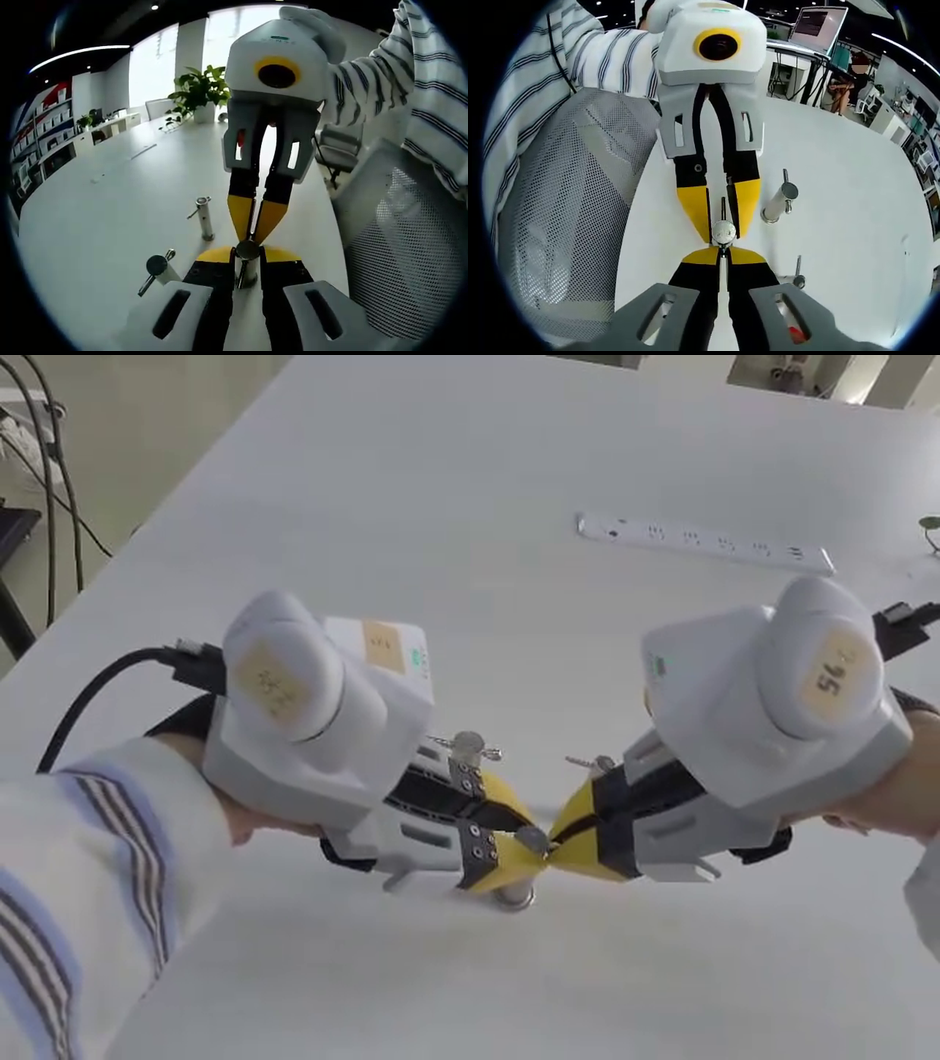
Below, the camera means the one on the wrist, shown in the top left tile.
Depth reading at the upright metal pin seen at <248, 259>? Tell me briefly.
=> 112 millimetres.
What's the z-distance of the surface at <313, 84> from the camera? Tell me briefly.
=> 80 millimetres.
Depth check: is the surface at <223, 257> in front of the surface at <243, 136> from the camera's point of view? Answer yes or no.
=> yes
Say the depth of the surface at <211, 86>. Tell me briefly.
=> Somewhere near 773 millimetres.
What is the depth value of the surface at <120, 130>? Tell me briefly.
=> Depth: 2268 millimetres.
